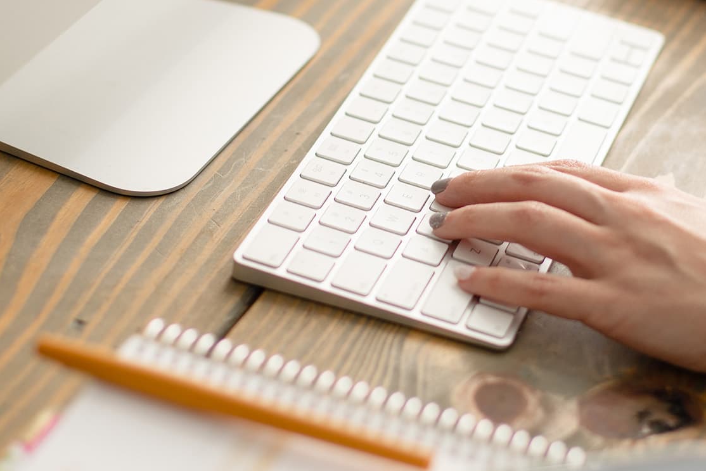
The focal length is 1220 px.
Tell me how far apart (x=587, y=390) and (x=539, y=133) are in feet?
0.65

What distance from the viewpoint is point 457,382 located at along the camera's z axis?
0.61m

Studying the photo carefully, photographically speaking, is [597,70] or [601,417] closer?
[601,417]

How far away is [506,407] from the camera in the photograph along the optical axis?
23.3 inches

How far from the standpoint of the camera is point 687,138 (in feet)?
2.52

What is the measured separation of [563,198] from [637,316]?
8 centimetres

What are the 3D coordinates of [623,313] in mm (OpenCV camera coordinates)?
(138, 40, 617)

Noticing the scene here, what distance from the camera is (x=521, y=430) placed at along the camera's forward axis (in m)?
0.58

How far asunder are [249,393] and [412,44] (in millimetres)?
353

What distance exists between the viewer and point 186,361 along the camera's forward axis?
0.57 metres

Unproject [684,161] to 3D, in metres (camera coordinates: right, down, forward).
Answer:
(0.21, -0.05, 0.75)

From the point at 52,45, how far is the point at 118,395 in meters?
0.34

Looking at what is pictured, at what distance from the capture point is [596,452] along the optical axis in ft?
1.88

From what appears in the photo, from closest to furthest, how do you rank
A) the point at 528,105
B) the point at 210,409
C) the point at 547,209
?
the point at 210,409 < the point at 547,209 < the point at 528,105

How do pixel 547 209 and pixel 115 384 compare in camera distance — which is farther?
pixel 547 209

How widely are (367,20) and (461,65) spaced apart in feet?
0.30

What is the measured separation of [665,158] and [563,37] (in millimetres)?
129

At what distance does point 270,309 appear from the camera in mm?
646

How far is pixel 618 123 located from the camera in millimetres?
763

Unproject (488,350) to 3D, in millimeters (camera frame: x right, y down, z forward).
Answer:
(70, 58, 624)

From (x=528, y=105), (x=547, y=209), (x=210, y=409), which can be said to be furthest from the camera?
(x=528, y=105)

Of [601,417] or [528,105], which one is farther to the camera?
[528,105]

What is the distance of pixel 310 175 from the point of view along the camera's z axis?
2.31ft
